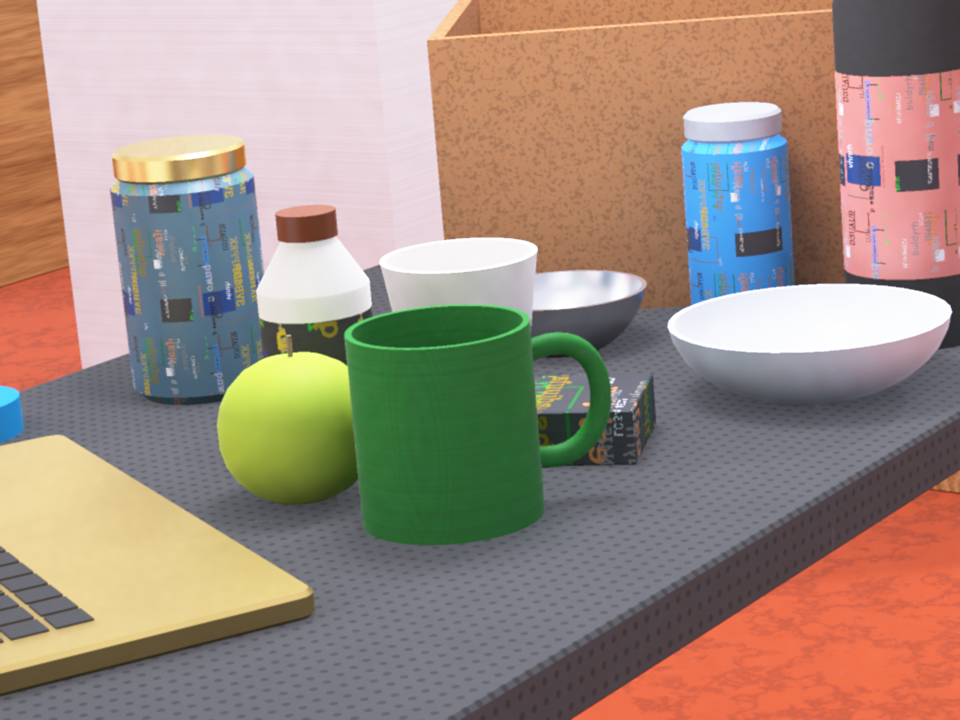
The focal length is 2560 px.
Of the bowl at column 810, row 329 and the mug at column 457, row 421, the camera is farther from the bowl.
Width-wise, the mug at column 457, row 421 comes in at 0.12 m.
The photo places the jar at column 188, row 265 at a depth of 1.38 m.
